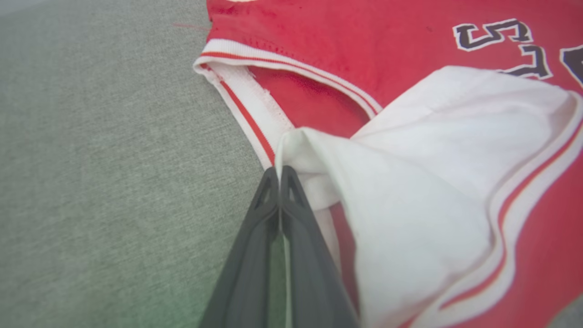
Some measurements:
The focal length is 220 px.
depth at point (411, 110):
12 cm
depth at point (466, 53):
14 cm
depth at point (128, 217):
10 cm
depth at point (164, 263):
9 cm
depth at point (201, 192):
10 cm
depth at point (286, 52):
13 cm
